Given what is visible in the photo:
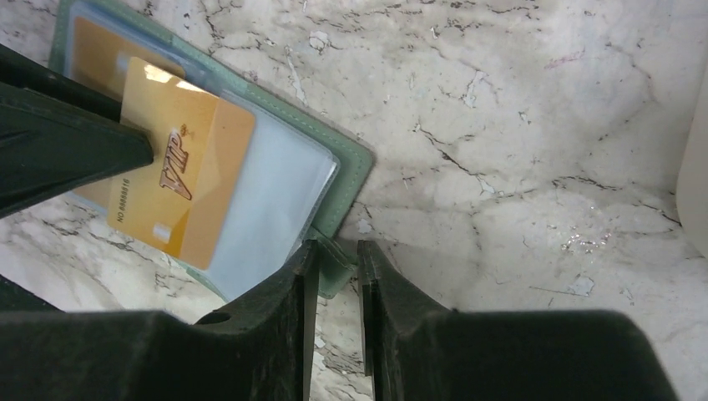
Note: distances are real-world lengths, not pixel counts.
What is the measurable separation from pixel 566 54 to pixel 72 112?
16.7 centimetres

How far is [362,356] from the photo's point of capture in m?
0.170

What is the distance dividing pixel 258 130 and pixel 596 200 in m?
0.126

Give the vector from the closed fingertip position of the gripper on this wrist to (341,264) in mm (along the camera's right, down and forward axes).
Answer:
(0, 8, 7)

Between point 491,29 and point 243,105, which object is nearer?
point 491,29

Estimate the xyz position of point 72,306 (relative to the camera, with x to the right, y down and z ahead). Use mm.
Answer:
(-191, 69, 241)

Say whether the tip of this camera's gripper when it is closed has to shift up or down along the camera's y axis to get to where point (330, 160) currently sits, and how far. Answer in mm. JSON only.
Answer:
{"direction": "up", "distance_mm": 35}

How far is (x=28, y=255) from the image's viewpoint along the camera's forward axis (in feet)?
0.787

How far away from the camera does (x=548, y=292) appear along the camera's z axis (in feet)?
0.434

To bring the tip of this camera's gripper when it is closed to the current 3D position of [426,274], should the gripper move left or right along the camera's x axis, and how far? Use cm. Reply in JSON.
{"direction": "right", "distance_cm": 3.5}

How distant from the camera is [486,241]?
13.4 centimetres

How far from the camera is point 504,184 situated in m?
0.126

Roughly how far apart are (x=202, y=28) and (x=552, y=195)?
14.9 centimetres

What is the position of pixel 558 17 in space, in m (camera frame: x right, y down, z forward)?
(0.060, -0.055, 0.107)

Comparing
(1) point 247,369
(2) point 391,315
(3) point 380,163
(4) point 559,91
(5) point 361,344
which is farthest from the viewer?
(5) point 361,344

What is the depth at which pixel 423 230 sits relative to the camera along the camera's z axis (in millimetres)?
141

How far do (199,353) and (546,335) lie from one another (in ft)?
0.111

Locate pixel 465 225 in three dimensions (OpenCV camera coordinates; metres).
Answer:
(0.041, 0.008, 0.135)

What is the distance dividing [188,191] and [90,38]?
0.262 feet

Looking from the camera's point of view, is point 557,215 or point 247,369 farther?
point 557,215

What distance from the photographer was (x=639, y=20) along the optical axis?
0.101 m

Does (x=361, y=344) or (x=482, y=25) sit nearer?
(x=482, y=25)

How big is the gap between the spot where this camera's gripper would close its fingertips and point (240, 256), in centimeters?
5.2

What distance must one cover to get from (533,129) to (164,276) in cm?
19.5

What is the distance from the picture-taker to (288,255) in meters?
0.160

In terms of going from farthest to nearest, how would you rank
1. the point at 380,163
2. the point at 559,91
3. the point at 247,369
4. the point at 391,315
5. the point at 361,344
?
1. the point at 361,344
2. the point at 380,163
3. the point at 559,91
4. the point at 391,315
5. the point at 247,369

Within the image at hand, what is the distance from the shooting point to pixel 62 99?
0.144 meters
